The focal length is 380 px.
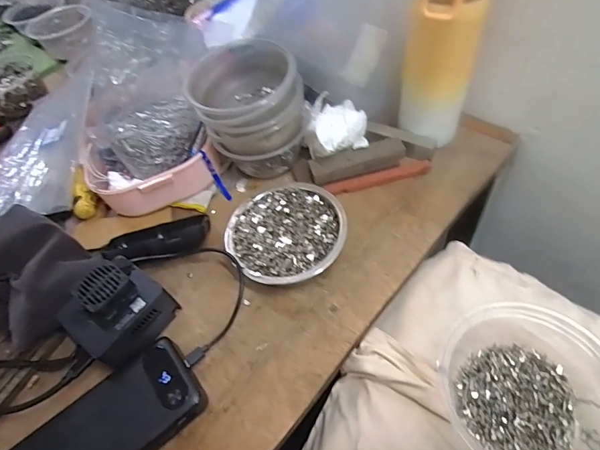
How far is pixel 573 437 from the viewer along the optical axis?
0.990 feet

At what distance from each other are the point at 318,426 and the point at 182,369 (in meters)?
0.138

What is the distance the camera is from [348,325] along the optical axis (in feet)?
1.165

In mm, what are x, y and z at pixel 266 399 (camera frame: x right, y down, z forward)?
(-28, 147, 329)

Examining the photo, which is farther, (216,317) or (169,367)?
(216,317)

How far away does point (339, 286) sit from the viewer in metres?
0.379

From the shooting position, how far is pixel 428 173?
444 mm

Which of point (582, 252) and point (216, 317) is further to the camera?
point (582, 252)

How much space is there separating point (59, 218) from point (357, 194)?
36.5 centimetres

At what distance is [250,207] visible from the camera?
422 millimetres

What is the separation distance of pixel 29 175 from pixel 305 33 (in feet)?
1.289

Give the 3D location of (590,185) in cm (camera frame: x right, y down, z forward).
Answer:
(36.1, -4.9, 46.3)

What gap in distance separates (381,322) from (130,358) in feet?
0.778

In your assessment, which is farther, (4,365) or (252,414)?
(4,365)

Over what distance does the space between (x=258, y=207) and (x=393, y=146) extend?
169 millimetres

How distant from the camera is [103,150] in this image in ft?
1.607

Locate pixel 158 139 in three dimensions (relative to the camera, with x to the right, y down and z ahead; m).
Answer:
(-0.160, -0.097, 0.434)

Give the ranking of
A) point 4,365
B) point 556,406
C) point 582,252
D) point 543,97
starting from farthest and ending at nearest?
point 582,252 → point 543,97 → point 4,365 → point 556,406

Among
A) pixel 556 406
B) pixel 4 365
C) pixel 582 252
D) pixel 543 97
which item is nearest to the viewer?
pixel 556 406

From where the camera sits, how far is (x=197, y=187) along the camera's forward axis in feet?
1.530

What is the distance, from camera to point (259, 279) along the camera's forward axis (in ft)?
1.208

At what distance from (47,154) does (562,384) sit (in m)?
0.633

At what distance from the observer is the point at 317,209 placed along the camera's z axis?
412 millimetres
